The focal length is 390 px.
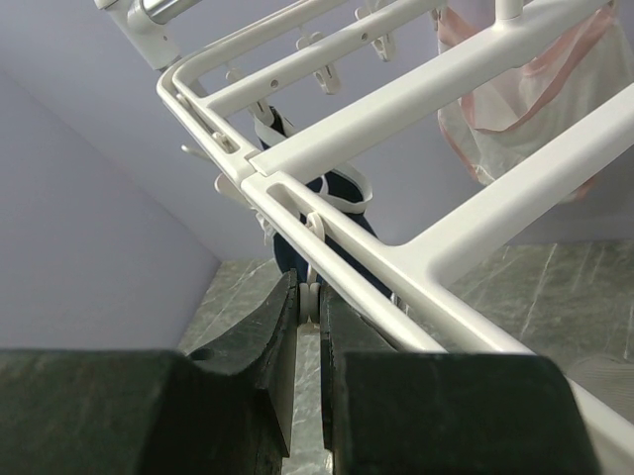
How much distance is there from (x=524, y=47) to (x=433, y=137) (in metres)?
0.333

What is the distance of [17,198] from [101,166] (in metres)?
0.173

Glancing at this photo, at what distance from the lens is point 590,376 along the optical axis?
18.59 inches

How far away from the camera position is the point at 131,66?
618mm

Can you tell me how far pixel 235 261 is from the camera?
1019 millimetres

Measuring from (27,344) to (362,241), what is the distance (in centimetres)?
81.4

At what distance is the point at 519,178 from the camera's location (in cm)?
14.4

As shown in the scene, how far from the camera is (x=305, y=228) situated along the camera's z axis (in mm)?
136

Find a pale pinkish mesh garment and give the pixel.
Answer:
[514, 99]

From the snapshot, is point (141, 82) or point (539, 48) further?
point (141, 82)

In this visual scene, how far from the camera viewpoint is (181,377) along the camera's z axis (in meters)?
0.036

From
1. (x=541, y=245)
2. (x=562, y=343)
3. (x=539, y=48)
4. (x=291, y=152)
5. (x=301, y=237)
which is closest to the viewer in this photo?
(x=301, y=237)

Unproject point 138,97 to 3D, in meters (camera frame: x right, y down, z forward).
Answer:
(-0.323, -0.239, 0.668)

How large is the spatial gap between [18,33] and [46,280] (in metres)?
0.430

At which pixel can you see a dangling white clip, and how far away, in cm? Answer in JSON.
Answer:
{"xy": [310, 295], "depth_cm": 13.4}

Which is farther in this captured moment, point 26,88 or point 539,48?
point 26,88

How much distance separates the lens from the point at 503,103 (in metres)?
0.386

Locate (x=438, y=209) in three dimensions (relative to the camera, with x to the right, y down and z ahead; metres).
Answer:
(0.188, -0.043, 0.646)

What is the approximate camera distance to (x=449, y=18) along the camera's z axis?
15.06 inches
